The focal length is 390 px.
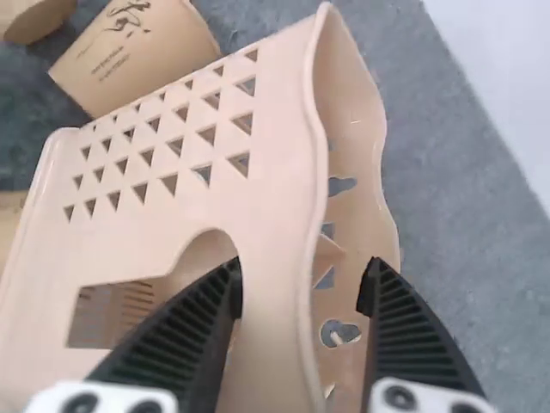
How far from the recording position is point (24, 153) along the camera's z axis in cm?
25.8

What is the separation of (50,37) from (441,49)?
1.101ft

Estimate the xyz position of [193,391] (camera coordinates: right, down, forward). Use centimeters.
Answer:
(-1.8, 3.8, 8.0)

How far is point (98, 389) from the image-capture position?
2.88 inches

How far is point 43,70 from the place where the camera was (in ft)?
0.861

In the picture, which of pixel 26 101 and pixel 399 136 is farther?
pixel 399 136

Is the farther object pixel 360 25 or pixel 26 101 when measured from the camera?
pixel 360 25

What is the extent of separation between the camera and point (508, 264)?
0.410 m

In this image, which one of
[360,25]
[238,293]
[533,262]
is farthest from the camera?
[533,262]

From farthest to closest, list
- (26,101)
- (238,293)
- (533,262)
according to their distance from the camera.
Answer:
(533,262), (26,101), (238,293)

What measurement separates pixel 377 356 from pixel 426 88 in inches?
13.47

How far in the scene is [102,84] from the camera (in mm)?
230

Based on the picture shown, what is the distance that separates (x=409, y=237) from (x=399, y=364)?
296mm

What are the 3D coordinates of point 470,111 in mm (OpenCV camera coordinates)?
(188, -96, 392)

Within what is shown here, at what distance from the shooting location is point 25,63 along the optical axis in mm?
259

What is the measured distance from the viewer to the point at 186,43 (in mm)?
248

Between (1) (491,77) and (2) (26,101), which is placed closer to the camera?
(2) (26,101)

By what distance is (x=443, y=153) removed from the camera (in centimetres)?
38.0

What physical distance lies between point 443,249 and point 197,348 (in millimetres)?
338

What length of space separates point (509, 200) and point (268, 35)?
0.978 ft

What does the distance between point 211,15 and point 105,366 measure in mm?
288

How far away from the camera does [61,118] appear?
0.266m

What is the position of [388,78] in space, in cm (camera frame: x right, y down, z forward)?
(9.6, -11.8, 35.9)
